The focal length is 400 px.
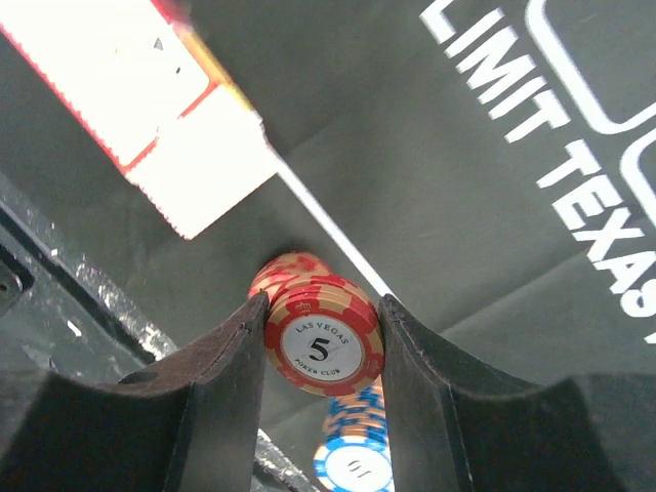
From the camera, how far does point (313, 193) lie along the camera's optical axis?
0.208 meters

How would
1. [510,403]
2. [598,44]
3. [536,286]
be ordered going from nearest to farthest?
[510,403]
[598,44]
[536,286]

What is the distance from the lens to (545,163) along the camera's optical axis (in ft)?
0.610

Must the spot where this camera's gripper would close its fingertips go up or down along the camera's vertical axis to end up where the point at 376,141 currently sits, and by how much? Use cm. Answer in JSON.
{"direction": "up", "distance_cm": 7.2}

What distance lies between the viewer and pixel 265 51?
7.35 inches

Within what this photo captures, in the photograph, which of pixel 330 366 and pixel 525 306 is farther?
pixel 525 306

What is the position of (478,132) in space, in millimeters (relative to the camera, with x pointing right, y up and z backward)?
(69, 54, -186)

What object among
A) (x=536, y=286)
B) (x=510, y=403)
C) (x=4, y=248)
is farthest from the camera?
(x=4, y=248)

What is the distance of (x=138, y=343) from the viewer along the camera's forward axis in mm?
279

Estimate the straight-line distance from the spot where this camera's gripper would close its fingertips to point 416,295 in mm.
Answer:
86

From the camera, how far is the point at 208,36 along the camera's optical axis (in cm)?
18.8

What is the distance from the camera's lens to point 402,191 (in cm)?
20.1

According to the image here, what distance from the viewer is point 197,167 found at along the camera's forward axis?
7.52 inches

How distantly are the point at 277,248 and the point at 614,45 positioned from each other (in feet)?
0.587

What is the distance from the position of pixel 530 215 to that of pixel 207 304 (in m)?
0.185

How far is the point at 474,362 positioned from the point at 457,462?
0.089 feet

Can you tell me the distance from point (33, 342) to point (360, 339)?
267 mm

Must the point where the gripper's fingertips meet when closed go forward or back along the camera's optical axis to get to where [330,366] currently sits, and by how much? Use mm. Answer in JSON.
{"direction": "back", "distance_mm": 18}

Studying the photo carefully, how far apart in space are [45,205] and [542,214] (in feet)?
0.899

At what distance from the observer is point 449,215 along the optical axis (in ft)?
0.661

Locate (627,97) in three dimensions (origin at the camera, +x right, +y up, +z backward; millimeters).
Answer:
(129, 66, -172)

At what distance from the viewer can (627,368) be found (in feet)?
0.710

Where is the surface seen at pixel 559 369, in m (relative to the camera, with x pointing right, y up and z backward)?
(0.129, -0.067, -0.223)

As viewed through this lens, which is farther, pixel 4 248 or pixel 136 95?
pixel 4 248

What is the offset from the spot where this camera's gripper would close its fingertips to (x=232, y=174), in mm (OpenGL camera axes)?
(-44, 55, -41)

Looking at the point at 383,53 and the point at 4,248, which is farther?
the point at 4,248

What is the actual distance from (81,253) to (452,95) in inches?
9.40
